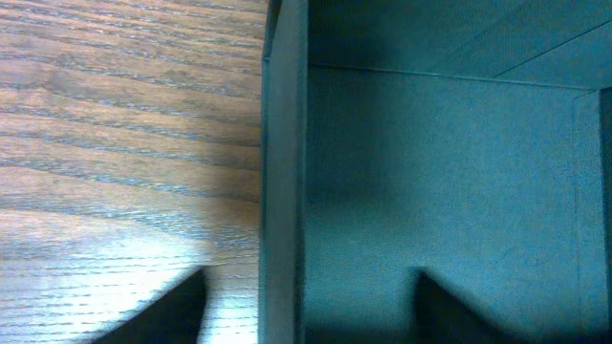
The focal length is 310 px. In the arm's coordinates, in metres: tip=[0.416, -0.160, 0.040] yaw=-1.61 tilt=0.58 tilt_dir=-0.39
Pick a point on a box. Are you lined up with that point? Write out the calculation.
Box: pixel (436, 99)
Spot straight below the gripper: (283, 254)
Gap right in the image ~ 0.077 m
Gap up in the image ~ 0.077 m
Image right, in the arm's axes = (cos(yaw), sin(yaw)) = (cos(-1.61), sin(-1.61)) = (-0.039, -0.999)
Image up, in the arm's axes = (-sin(yaw), cos(yaw)) = (0.999, -0.039)
Move = gap right * image right + gap up * image up = 0.077 * (-0.039, -0.999) + 0.077 * (0.999, -0.039) = (0.074, -0.080) m
Goal = tip + move = (0.416, -0.160) + (0.074, -0.080) = (0.490, -0.240) m
Length of the move = sqrt(0.074**2 + (-0.080)**2) = 0.109 m
Lined up (within 0.02 m)? 0.109 >= 0.02, so no
